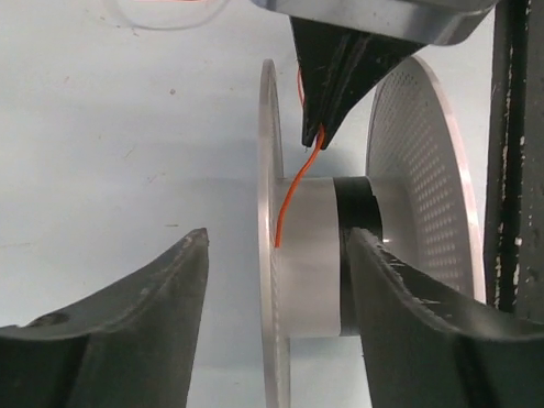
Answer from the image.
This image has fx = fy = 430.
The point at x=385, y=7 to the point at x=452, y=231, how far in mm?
Approximately 101 mm
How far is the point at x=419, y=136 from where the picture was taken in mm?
Approximately 175 mm
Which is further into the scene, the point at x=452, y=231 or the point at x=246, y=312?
The point at x=246, y=312
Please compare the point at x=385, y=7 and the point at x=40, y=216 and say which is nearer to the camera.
The point at x=385, y=7
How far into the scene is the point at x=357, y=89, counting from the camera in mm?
Approximately 173 mm
